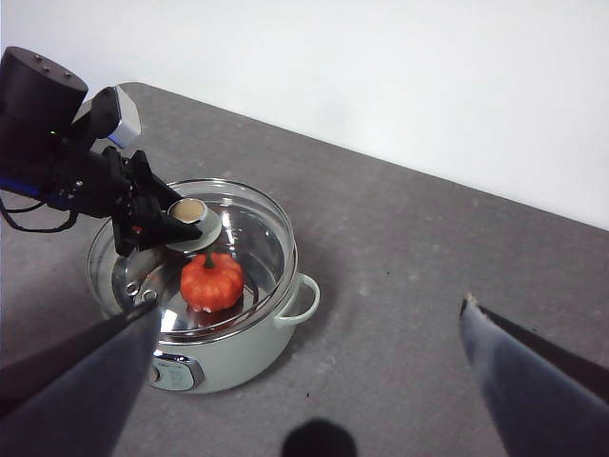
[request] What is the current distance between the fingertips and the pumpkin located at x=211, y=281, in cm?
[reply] 42.6 cm
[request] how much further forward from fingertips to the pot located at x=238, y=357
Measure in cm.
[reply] 28.1 cm
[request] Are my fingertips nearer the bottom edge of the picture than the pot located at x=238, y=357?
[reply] no
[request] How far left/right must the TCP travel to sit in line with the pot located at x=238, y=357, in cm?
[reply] left by 8.2 cm
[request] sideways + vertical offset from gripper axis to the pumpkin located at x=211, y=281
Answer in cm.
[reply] left by 12.5 cm and down by 18.6 cm
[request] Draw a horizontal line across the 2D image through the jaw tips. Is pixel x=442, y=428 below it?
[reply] yes
